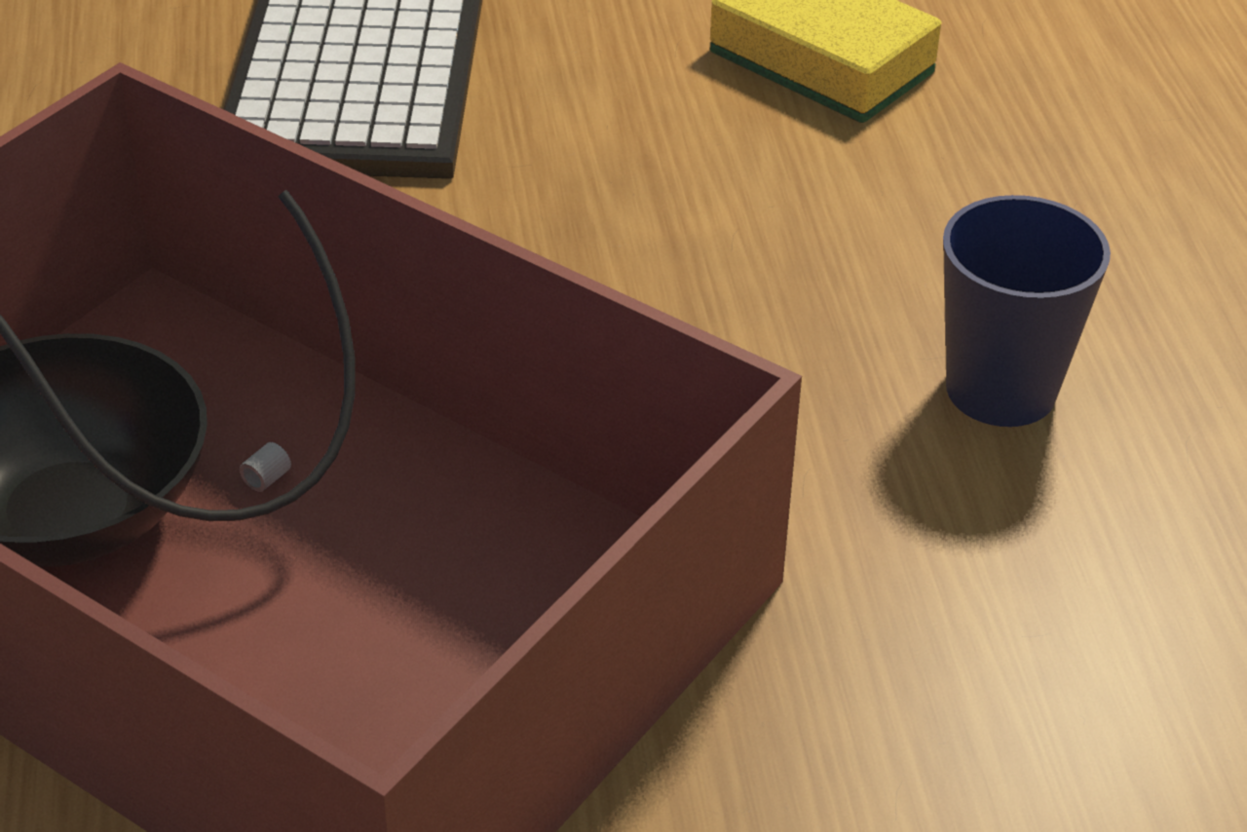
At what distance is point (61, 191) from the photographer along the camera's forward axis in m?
1.04

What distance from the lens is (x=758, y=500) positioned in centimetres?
89.9

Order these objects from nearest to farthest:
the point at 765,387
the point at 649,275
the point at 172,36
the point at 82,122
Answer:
the point at 765,387 < the point at 82,122 < the point at 649,275 < the point at 172,36

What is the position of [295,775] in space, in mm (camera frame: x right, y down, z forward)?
(-112, 123, 755)

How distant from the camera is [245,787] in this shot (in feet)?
2.57

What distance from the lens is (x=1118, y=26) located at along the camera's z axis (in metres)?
1.30

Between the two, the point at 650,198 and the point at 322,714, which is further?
the point at 650,198

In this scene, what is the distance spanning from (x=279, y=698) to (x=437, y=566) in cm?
9.7

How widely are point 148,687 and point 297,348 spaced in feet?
1.03

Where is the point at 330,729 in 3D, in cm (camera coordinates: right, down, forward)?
(-11.9, 12.7, 89.5)

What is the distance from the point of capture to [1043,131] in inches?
48.06

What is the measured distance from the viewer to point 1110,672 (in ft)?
3.04

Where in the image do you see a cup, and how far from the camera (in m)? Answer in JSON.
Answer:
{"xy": [1012, 329], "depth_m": 0.990}

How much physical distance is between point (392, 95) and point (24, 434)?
310 mm

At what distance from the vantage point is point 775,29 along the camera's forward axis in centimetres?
123.0

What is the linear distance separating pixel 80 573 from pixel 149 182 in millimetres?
216

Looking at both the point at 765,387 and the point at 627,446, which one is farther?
the point at 627,446

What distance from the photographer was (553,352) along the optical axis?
0.96m
